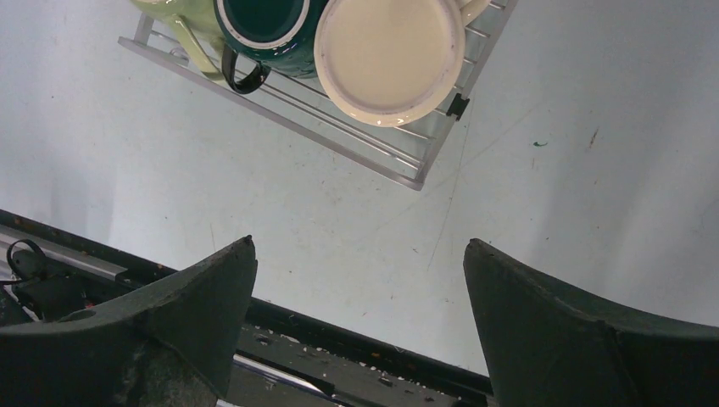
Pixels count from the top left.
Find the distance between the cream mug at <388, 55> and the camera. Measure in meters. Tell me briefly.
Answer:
Estimated at 0.241 m.
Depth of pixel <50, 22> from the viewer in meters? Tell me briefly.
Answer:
Roughly 0.435 m from the viewpoint.
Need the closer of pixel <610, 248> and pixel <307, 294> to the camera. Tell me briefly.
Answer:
Closer: pixel <610, 248>
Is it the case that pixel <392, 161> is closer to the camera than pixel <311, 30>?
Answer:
Nope
